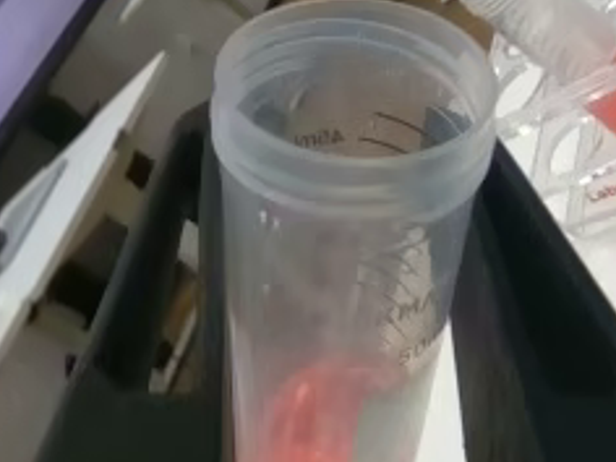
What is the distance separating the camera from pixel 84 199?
4.919 feet

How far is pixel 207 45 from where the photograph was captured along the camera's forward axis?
4.03 m

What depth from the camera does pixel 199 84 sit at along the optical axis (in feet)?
12.99

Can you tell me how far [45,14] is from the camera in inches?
123.23

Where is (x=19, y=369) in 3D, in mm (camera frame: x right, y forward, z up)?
(-1111, 3228, -530)

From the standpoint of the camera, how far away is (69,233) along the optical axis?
1.47 meters

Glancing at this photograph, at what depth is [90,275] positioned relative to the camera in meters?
3.11

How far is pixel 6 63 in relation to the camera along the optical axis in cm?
300.8

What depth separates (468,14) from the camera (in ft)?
7.81

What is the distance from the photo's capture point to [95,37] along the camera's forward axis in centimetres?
375.3
